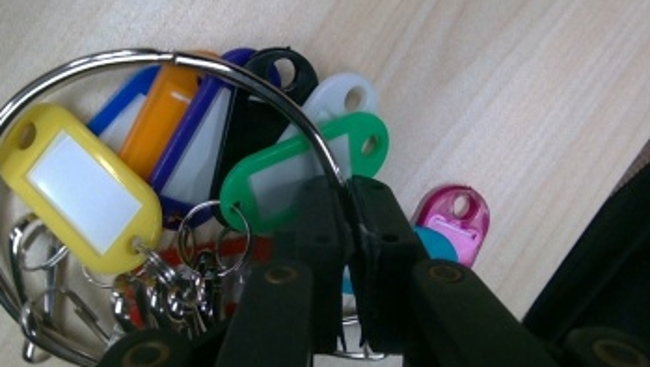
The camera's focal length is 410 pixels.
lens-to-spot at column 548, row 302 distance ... 8 in
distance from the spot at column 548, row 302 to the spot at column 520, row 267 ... 3 in
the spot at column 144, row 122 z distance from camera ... 4 in
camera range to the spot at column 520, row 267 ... 5 in
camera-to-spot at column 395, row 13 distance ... 4 in
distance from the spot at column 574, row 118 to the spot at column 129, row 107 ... 5 in
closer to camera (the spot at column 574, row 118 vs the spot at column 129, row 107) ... the spot at column 129, row 107
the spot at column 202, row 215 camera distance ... 3 in
